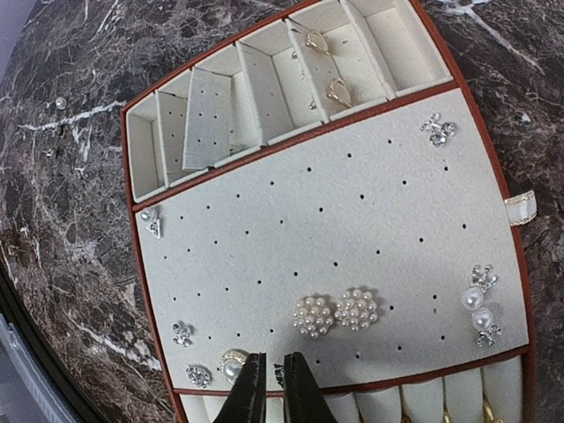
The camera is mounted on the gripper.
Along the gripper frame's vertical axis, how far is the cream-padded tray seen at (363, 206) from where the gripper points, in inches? up: 1.9 in
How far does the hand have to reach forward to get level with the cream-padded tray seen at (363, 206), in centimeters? about 2.3 cm
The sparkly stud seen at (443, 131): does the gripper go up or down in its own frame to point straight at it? up
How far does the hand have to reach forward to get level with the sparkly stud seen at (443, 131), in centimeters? about 2.3 cm
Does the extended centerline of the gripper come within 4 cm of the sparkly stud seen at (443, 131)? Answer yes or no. no
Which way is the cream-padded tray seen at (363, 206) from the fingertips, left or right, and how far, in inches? right: 1.1 in
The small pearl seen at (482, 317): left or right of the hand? right
